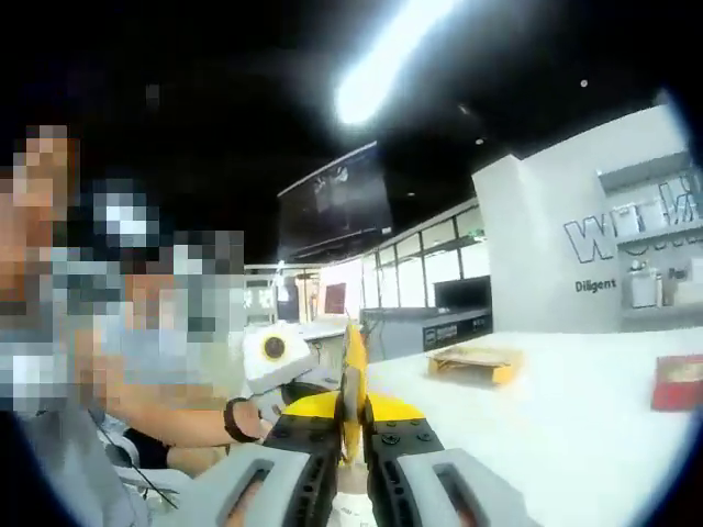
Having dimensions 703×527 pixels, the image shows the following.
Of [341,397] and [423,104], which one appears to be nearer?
[341,397]

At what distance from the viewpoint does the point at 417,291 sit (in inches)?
193.11

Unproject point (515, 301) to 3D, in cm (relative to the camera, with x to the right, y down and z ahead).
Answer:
(186.2, 17.8, 220.7)

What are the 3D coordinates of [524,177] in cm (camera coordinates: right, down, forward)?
(204.4, -130.5, 200.0)

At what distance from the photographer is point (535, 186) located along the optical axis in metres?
1.91

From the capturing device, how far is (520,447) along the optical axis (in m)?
0.19

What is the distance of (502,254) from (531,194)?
0.83 metres

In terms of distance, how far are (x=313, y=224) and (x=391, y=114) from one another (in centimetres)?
185.6

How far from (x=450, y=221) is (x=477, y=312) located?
6.857 feet

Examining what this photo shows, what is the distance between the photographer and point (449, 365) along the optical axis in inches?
22.54

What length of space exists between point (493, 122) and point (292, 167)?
249.0 cm

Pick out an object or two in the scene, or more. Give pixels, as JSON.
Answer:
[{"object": "bench", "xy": [549, 428]}, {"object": "red box", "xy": [678, 382]}]

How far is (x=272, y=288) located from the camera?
15.597 ft

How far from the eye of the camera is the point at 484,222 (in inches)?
100.93

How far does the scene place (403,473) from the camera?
0.05 meters

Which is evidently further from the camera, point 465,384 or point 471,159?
point 471,159

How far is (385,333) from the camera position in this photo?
283.7 centimetres

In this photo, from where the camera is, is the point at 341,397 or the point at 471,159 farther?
the point at 471,159
